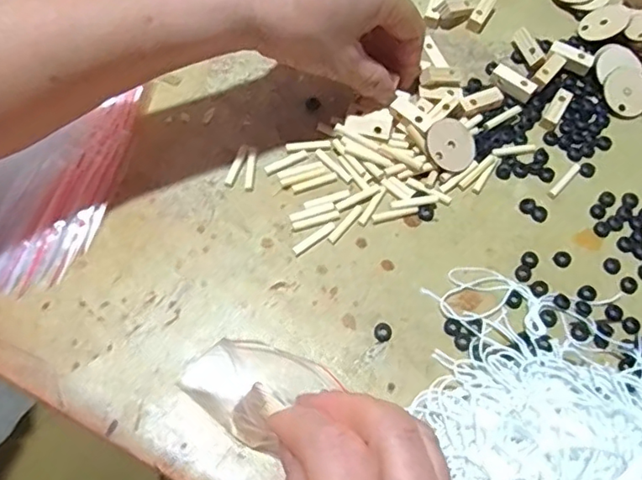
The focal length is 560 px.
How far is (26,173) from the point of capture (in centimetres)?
34.1

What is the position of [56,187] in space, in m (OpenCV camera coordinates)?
(-0.158, -0.031, 0.335)

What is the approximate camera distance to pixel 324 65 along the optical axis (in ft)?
1.03

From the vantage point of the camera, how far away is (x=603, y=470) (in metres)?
0.27

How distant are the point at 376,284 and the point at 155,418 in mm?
145

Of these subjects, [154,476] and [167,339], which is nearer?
[167,339]

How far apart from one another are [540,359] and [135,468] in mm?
291

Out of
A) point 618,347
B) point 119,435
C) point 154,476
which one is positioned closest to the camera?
point 119,435

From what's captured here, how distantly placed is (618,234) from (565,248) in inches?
1.42

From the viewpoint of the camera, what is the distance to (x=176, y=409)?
29.9 centimetres

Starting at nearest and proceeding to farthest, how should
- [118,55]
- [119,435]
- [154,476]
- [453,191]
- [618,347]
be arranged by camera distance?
[118,55], [119,435], [618,347], [453,191], [154,476]

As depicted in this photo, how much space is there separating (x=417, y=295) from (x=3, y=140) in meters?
0.24

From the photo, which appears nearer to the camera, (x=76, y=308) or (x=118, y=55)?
(x=118, y=55)

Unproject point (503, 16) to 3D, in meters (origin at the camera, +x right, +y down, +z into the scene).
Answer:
(0.139, -0.170, 0.425)

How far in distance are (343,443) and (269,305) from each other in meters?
0.15

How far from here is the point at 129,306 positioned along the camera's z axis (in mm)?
324

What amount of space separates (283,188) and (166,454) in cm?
16.9

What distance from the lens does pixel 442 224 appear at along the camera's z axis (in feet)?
1.17

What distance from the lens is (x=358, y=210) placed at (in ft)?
1.16

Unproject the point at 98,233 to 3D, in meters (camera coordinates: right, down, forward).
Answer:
(-0.135, -0.004, 0.341)

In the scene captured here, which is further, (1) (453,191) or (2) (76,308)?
(1) (453,191)

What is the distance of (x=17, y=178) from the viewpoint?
34.0 centimetres

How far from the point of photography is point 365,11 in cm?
30.6
